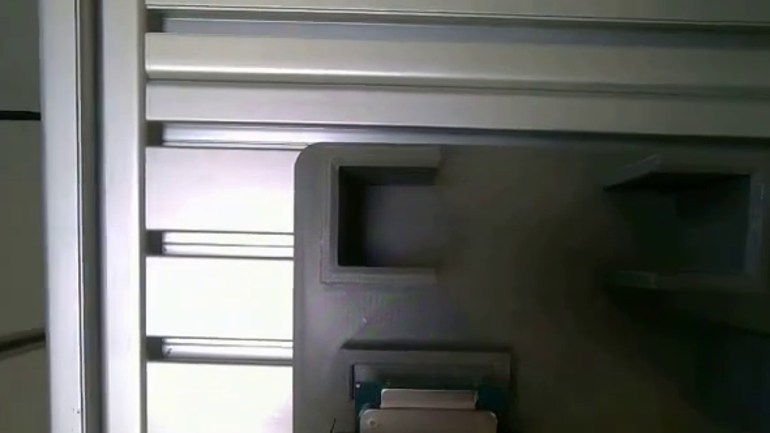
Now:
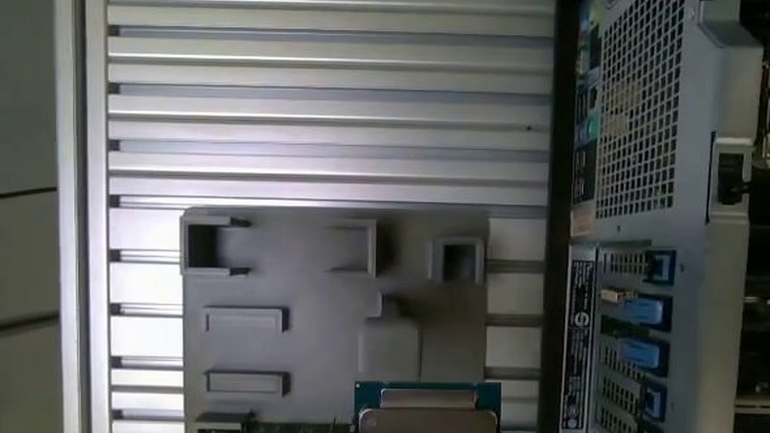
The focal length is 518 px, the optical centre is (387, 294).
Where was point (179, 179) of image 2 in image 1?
[287, 90]
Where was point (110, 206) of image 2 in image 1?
[146, 146]
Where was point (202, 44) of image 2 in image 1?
out of view
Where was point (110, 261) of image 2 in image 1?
[146, 255]
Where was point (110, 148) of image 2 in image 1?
[148, 27]
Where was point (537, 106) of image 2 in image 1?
out of view
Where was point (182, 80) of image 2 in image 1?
out of view
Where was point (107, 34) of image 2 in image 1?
out of view
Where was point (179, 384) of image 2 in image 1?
out of view
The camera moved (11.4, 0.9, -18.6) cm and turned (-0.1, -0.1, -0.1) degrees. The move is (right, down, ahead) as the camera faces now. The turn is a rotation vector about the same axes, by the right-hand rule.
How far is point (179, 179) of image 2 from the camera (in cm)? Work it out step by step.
Same point in image 1: (287, 90)
Lens distortion: small
Corrected for the turn = (287, 90) rotated by (0.1, 0.1, 0.1) degrees = (288, 89)
Shift in x = 288 - 179 = 109 px
Pixels from centre = 288 - 387 = -99 px
Depth = (focal length * move right - pixels from centre * move ahead) / shift = (518 * 11.4 - (-99) * (-18.6)) / 109 = (5905.2 - 1841.4) / 109 = 4063.8 / 109 = 37.3 cm
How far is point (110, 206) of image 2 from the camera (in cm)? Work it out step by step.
Same point in image 1: (146, 146)
Lens distortion: small
Corrected for the turn = (146, 146) rotated by (0.1, 0.1, 0.1) degrees = (147, 145)
Shift in y = 145 - 206 = -61 px
Pixels from centre = 145 - 294 = -149 px
Depth = (focal length * move down - pixels from centre * move ahead) / shift = (518 * 0.9 - (-149) * (-18.6)) / (-61) = (466.2 - 2771.4) / (-61) = -2305.2 / (-61) = 37.8 cm
